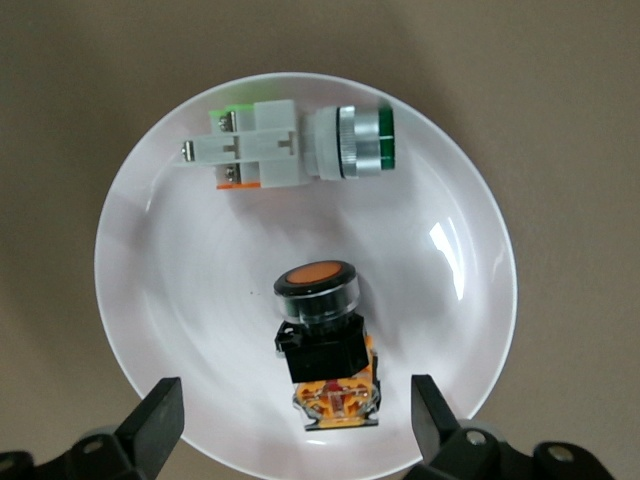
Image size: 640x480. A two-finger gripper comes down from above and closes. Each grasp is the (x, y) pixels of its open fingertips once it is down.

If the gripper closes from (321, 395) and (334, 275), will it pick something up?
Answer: No

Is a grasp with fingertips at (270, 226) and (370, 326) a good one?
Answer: No

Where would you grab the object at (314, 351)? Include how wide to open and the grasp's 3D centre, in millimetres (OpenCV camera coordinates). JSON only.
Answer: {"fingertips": [[266, 346], [393, 327]], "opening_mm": 60, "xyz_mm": [3, 44, 178]}

